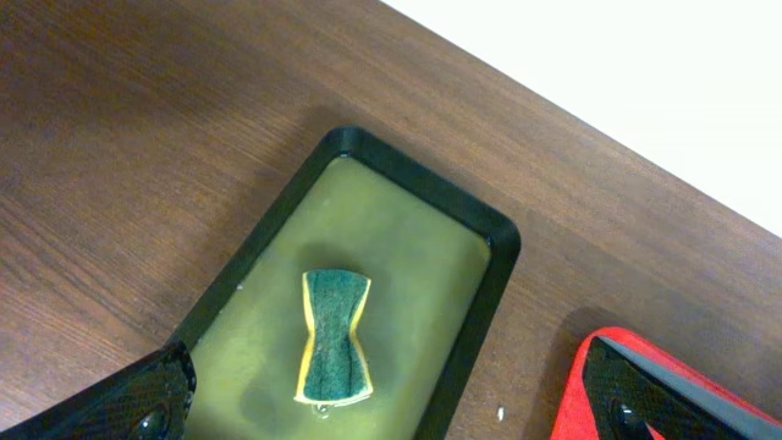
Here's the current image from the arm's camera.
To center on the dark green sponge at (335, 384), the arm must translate left.
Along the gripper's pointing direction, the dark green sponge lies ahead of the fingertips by 12.5 cm.
